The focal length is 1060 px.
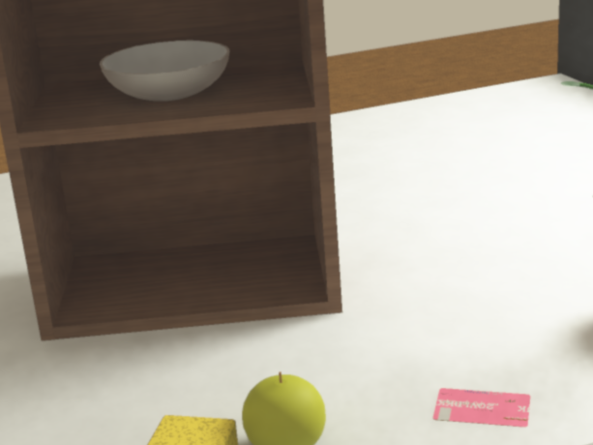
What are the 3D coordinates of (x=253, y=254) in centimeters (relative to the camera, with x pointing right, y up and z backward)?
(-5.2, -4.0, -130.4)

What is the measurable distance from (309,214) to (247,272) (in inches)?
4.98

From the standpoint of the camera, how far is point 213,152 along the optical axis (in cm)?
129.5

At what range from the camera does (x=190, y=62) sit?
121.8cm

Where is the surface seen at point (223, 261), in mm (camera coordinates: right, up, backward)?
(-88, -48, -1292)

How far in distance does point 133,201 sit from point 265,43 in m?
0.257

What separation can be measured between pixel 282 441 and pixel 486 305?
0.359m

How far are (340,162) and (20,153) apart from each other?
2.115 ft

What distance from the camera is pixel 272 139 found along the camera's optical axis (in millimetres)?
1293

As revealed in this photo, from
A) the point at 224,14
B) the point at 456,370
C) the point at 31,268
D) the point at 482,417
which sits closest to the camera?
the point at 482,417

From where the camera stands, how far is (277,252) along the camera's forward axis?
4.287ft

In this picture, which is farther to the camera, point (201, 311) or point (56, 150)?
point (56, 150)

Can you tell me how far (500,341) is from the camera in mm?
1100

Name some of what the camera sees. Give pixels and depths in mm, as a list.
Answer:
- bowl [164, 62]: 1222 mm
- card [483, 407]: 991 mm

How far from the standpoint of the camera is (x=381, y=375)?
105.6 cm

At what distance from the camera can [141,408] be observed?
103.3 centimetres

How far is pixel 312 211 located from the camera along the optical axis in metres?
1.334

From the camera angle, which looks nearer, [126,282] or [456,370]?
[456,370]
